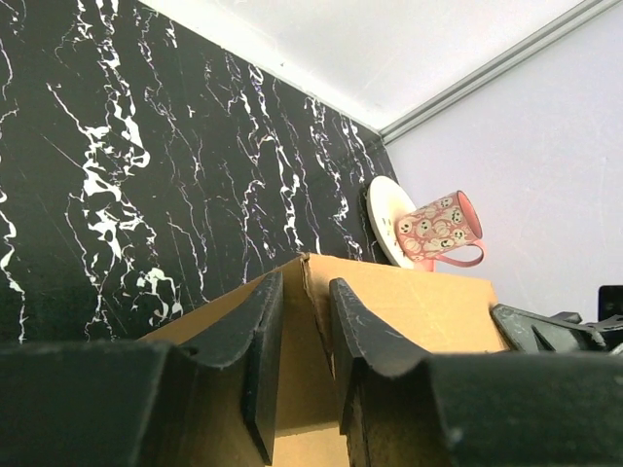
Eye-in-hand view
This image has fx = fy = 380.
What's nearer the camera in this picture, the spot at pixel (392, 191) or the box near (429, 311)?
the box near (429, 311)
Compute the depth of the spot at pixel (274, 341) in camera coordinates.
Approximately 11.0 centimeters.
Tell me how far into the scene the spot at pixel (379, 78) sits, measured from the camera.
Close to 70.3 centimeters.
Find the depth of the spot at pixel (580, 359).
Estimated at 3.4 centimeters.
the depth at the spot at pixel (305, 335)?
It's 14.3 centimeters away.
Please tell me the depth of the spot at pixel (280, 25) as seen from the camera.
Its depth is about 53.0 centimeters.
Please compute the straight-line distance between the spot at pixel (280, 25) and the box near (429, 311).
About 47.6 centimeters.
